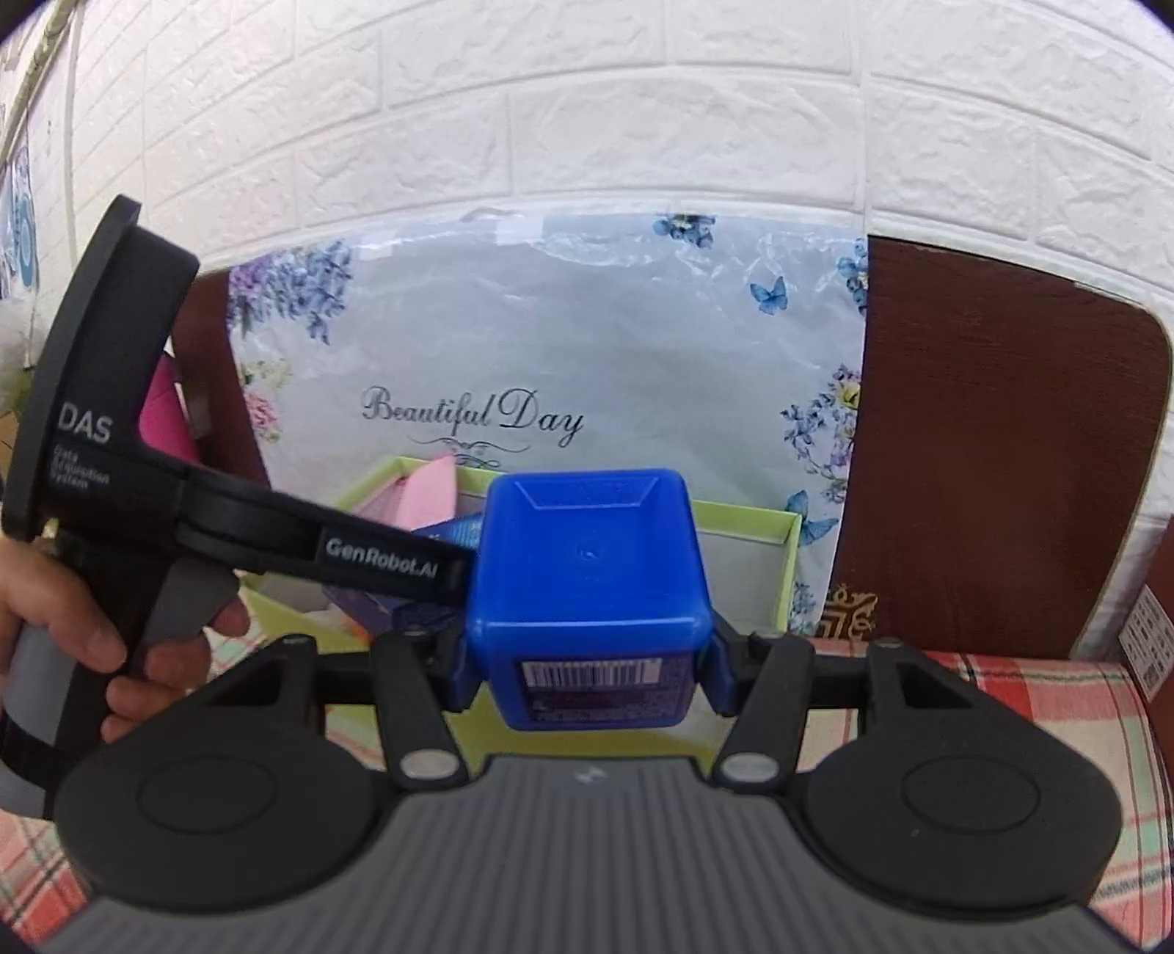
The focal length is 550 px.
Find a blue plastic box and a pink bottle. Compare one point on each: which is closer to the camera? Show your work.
Blue plastic box: at (587, 579), depth ≈ 11.0 cm
Pink bottle: at (166, 410), depth ≈ 42.7 cm
Comparison: 11.0 < 42.7
Closer to the camera: blue plastic box
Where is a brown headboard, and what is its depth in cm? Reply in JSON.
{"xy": [1006, 456], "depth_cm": 23.1}
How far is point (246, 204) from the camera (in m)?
0.360
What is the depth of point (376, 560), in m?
0.129
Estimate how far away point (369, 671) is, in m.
0.082
